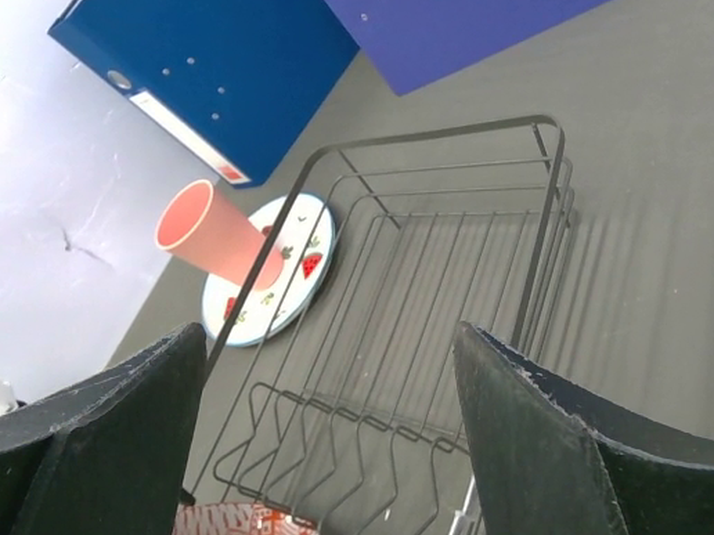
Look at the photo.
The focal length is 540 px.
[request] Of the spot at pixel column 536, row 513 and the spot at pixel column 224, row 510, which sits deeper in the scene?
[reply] the spot at pixel column 224, row 510
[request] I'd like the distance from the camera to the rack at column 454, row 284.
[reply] 48.7 cm
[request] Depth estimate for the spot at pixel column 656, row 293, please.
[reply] 37.8 cm
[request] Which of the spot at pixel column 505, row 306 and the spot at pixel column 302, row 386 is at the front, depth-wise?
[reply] the spot at pixel column 505, row 306
